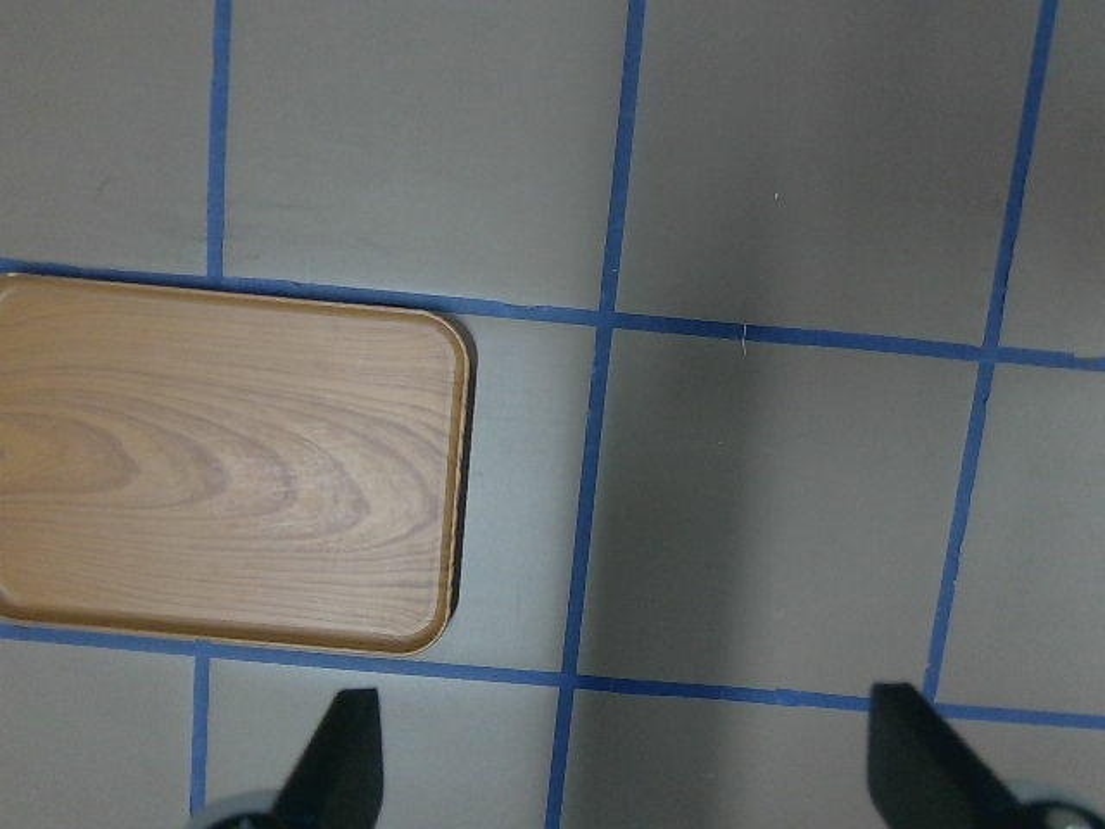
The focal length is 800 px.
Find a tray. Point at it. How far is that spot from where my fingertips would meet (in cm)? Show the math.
Where the fingertips would meet: at (619, 704), depth ~ 16.0 cm
Tray: at (227, 460), depth ~ 50.6 cm
Forward = object depth - fingertip depth = 50.6 - 16.0 = 34.6 cm
Right of the fingertips ~ -22.3 cm
Down from the fingertips ~ -2.9 cm
Distance = sqrt(forward**2 + right**2 + down**2) = sqrt(34.6**2 + (-22.3)**2 + (-2.9)**2) = 41.3 cm
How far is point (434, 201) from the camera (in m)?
0.486
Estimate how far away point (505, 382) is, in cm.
50.2
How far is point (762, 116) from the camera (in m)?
0.480
